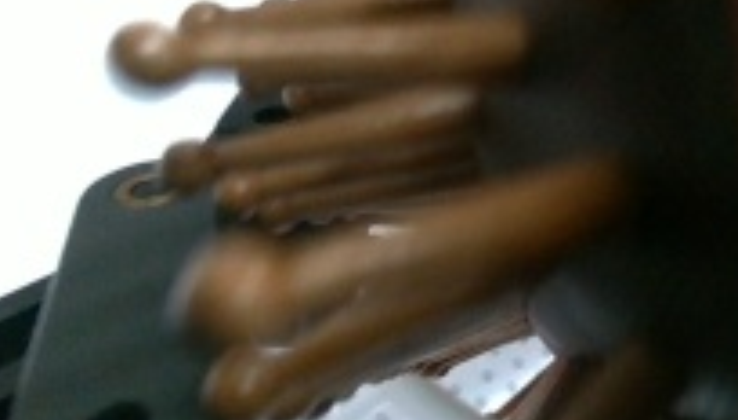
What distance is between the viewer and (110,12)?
237mm

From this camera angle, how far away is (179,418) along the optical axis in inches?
2.43

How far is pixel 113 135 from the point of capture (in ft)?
0.714

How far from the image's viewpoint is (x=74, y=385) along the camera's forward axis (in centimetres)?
6.6

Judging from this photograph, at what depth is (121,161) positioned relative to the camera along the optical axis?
0.705ft

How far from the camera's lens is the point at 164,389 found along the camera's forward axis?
64 mm

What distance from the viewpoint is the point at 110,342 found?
7.0 centimetres
